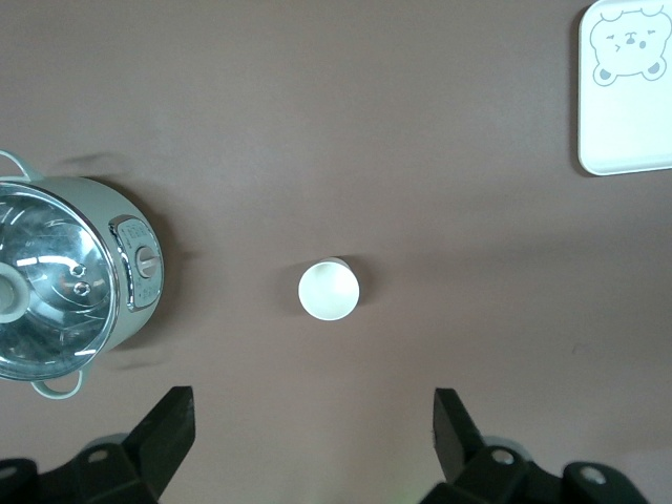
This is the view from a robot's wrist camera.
which is deeper the point at (386, 239) or the point at (119, 222)
point at (386, 239)
How far apart, point to point, are the point at (24, 215) and the pot at (53, 284) in cm? Roughly is fine. Just the number.
9
What's the as-the-crow-flies distance from the point at (403, 227) to the point at (386, 239) in cm? Roughly is fine. Just the number.
3
Which is nearer to us in this shot, the pot at (53, 284) or the point at (23, 396)?
pot at (53, 284)
Range to the point at (403, 227) in cm? Roughly is fine. Just the number.
58
I want to know how far the point at (540, 173) is from the camera. I need it in cm. Roughly is fine. Just the number.
56
Find the distance between the point at (549, 54) and the camera. I need it in cm. Roughly is fine. Just the number.
53
